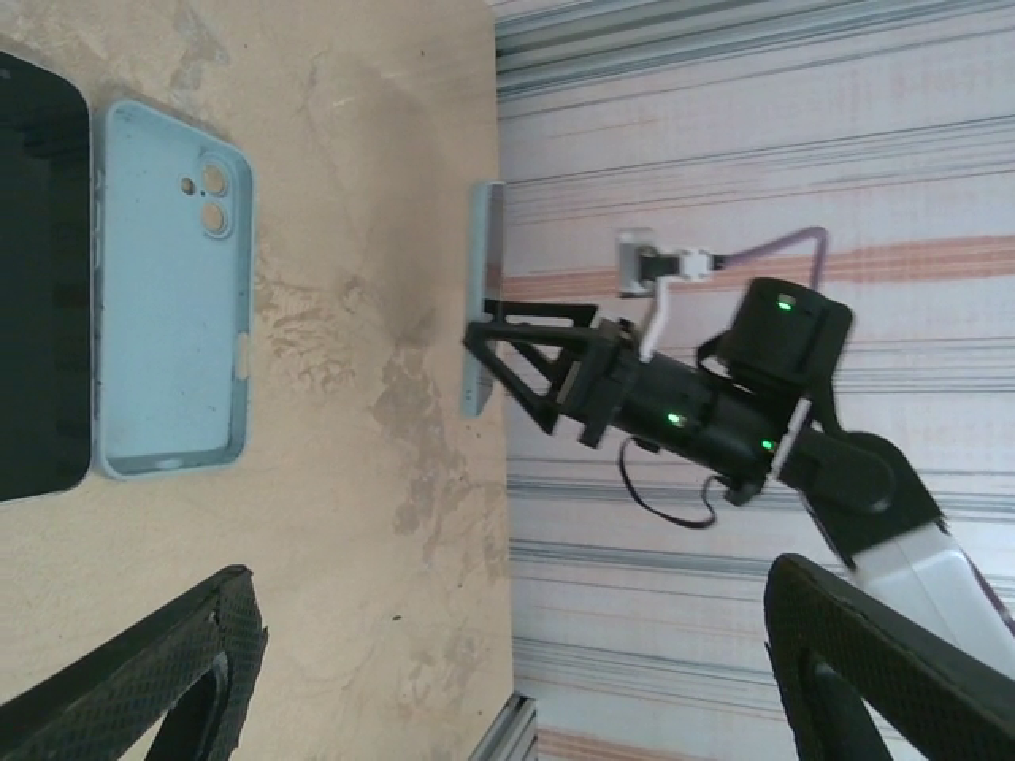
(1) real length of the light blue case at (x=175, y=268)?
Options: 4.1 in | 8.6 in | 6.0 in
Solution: 6.0 in
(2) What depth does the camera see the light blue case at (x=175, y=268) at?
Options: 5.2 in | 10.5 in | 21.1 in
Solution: 10.5 in
